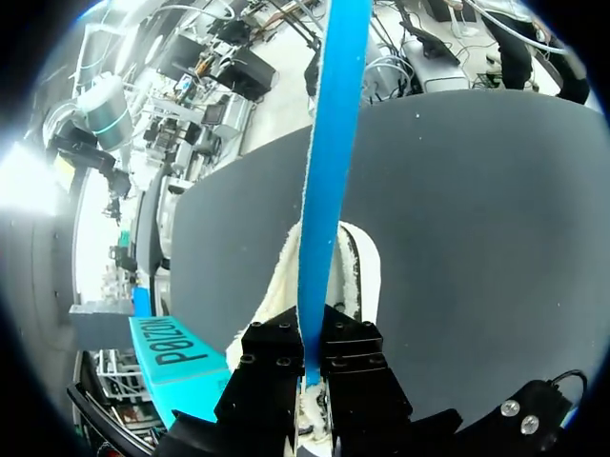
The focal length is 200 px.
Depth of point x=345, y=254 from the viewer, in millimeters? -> 135
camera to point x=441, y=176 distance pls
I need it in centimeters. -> 14.3
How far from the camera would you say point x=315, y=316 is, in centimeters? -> 6.8
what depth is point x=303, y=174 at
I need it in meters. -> 0.235
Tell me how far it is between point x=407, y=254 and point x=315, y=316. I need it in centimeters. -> 11.9
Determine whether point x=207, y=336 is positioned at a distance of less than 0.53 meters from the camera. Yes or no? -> Yes.
